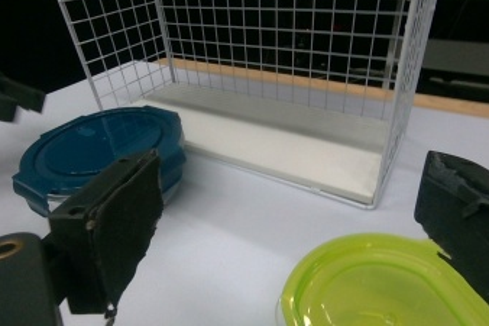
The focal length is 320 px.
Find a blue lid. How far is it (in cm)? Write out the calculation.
Pixel: (75, 149)
Opposite edges: (17, 174), (181, 142)
Apparent span = sqrt((181 - 17)^2 + (174 - 142)^2) = 167 px
True span: about 14.3 cm
Depth = focal length * true span / apparent span = 320 * 14.3 / 167 = 27.4 cm
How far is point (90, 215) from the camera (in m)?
0.063
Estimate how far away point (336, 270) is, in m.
0.180
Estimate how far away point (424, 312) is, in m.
0.159
